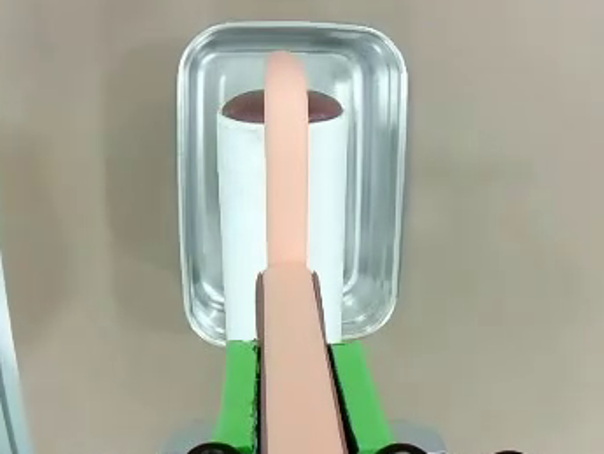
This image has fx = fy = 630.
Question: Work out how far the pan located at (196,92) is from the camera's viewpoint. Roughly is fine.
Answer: Around 34 centimeters.

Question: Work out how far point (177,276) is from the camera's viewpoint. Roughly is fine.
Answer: Around 41 centimeters.

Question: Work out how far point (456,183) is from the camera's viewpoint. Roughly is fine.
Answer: Around 43 centimeters.

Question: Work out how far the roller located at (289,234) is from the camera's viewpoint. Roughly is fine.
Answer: Around 17 centimeters.

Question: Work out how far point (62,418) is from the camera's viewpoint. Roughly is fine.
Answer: Around 41 centimeters.

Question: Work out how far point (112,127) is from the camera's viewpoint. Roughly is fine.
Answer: Around 38 centimeters.

